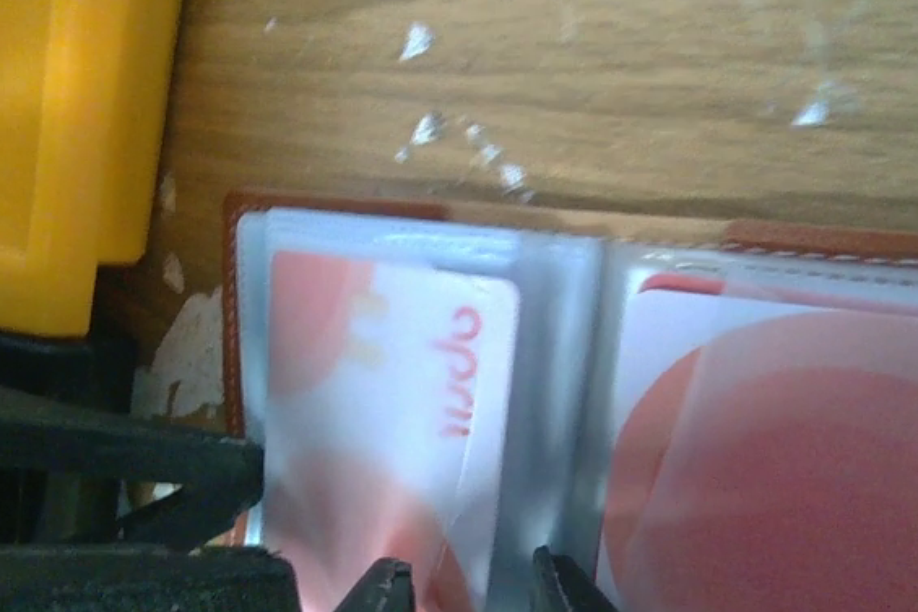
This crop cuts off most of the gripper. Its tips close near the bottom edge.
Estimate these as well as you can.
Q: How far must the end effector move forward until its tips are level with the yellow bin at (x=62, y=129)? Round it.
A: approx. 5 centimeters
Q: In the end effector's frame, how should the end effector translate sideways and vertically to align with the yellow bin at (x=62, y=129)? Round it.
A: 8 centimeters left; 6 centimeters up
